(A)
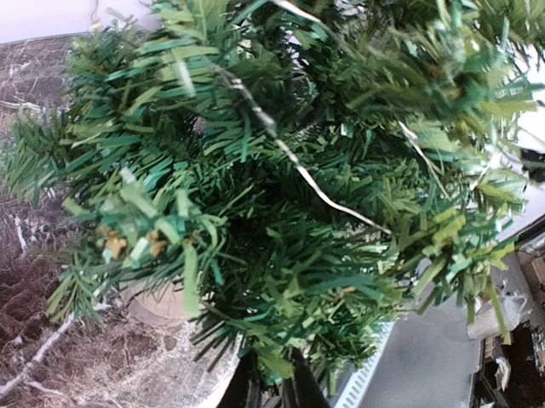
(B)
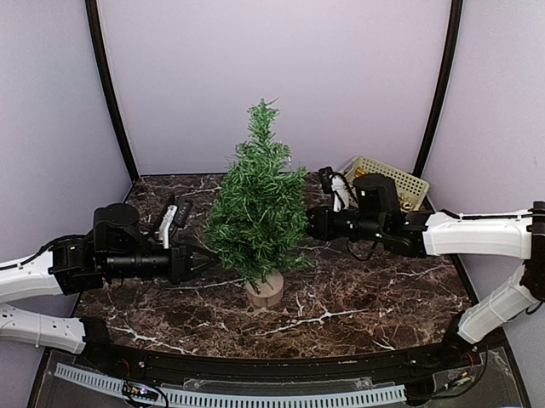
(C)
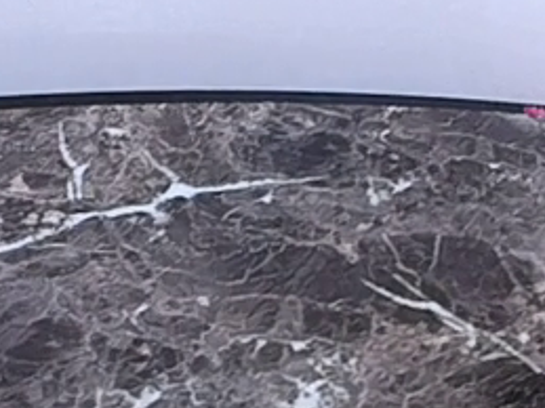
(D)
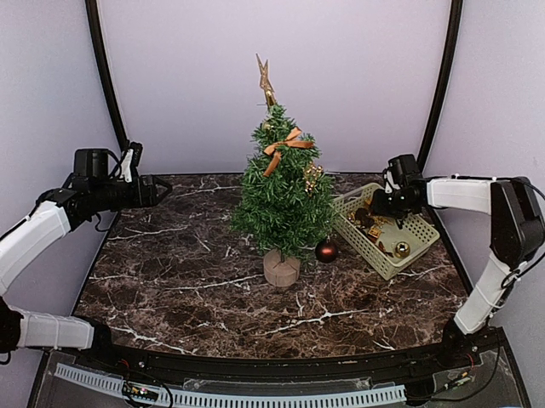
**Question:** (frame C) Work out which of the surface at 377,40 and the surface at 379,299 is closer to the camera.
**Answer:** The surface at 379,299

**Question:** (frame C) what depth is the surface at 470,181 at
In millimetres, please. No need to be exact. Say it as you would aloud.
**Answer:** Five hundred forty-one millimetres

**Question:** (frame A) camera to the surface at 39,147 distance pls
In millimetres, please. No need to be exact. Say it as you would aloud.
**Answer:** One hundred three millimetres

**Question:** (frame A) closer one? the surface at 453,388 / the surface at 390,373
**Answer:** The surface at 390,373

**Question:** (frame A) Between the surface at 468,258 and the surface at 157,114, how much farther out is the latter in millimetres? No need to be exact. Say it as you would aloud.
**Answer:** Thirty-two millimetres

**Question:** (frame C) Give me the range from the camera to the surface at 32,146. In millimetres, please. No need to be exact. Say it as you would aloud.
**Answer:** Four hundred sixty-five millimetres

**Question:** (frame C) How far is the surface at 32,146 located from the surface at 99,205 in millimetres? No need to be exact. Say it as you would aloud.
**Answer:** Sixty-nine millimetres

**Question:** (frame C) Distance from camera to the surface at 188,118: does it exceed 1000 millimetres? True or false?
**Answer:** False

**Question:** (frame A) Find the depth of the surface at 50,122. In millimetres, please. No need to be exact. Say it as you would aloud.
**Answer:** One hundred seven millimetres

